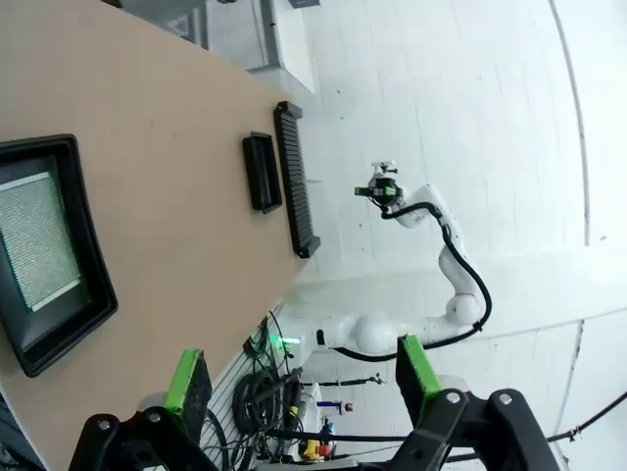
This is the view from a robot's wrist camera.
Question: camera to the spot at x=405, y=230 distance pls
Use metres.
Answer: 2.21 meters

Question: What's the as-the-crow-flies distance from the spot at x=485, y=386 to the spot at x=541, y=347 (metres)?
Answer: 0.52 meters

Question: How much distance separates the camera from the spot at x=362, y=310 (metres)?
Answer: 2.27 meters

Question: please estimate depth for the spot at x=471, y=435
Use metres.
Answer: 0.10 meters

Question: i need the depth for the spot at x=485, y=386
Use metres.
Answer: 2.33 meters

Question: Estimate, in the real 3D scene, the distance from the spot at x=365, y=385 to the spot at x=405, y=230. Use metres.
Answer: 1.21 meters

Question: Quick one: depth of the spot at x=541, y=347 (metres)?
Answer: 2.19 meters

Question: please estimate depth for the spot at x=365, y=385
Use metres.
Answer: 2.50 meters

